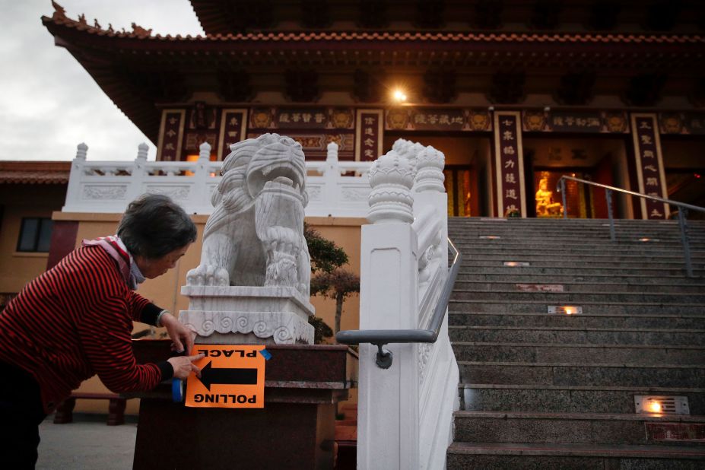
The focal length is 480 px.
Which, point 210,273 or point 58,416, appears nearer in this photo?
point 210,273

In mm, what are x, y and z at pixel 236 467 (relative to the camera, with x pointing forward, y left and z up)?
(2104, 504, -1012)

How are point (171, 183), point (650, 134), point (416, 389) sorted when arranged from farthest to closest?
point (650, 134), point (171, 183), point (416, 389)

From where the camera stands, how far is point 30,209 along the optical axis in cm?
1236

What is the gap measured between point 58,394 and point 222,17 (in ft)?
48.5

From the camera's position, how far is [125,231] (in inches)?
68.1

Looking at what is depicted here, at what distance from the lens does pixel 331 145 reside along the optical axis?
8.72 metres

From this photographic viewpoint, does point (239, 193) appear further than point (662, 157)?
No

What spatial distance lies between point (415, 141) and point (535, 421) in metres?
10.0

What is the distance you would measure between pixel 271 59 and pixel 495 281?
26.0 ft

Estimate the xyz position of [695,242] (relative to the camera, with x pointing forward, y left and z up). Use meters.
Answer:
(7.54, -5.36, -0.12)

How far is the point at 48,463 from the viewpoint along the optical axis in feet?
12.0

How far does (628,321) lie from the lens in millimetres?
4480

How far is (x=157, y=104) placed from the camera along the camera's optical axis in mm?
12320

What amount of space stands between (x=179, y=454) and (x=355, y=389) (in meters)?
4.59

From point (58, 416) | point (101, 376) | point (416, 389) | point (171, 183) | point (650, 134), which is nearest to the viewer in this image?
point (101, 376)

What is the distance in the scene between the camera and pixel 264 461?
2.10 m

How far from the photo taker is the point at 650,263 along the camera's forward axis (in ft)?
20.7

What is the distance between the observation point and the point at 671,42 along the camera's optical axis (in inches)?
403

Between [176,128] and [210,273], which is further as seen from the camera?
[176,128]

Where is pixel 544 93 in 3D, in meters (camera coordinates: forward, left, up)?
(12.36, -4.93, 3.61)

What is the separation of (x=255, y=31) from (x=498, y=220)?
9.03m

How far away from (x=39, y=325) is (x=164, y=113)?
1191 centimetres
